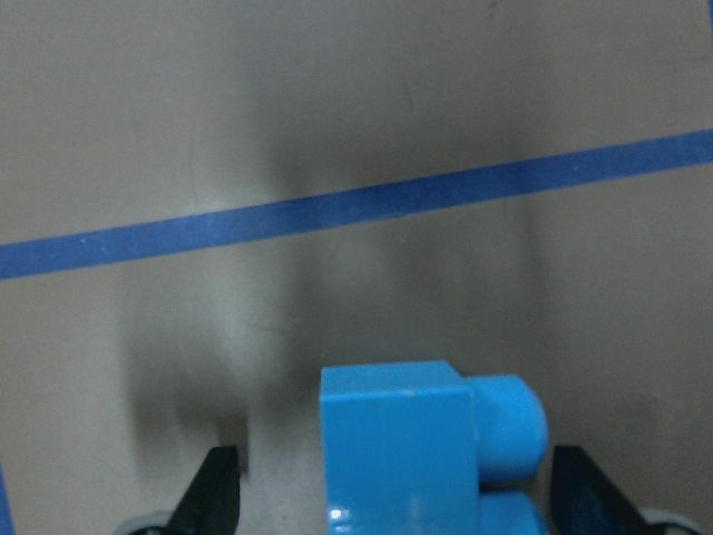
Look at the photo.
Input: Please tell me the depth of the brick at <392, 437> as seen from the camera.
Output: 123 mm
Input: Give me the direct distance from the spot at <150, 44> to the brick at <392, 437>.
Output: 127 mm
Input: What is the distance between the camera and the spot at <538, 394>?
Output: 157 mm
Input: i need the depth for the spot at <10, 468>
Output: 151 mm
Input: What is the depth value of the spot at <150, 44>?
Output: 148 mm
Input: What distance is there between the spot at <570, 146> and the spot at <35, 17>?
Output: 160 mm
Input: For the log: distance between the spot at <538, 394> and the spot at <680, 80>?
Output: 104 mm
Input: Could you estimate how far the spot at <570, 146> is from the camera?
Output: 155 mm
